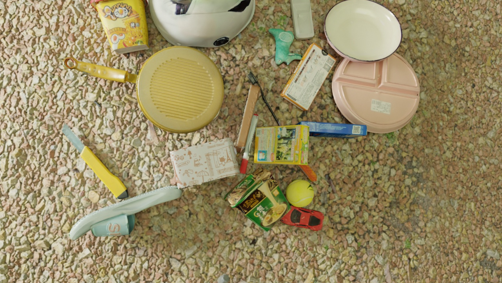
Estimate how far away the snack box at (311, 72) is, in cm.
88.8
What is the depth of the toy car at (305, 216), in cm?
86.4
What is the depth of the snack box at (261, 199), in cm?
82.2
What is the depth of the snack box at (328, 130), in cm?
85.8
